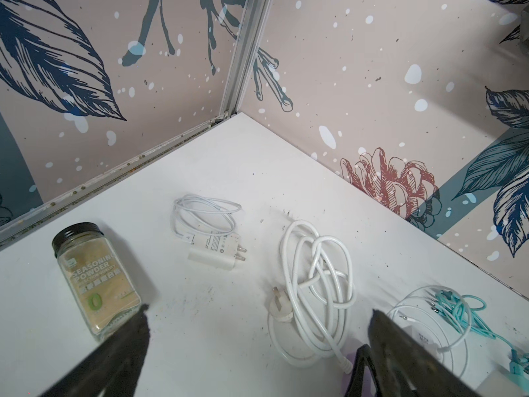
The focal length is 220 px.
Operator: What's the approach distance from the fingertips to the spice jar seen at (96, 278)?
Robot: Approx. 3.4 inches
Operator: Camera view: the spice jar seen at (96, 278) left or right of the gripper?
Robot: Left
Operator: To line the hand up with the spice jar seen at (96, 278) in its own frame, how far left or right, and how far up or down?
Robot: 5.8 inches to the left, then 2.7 inches down
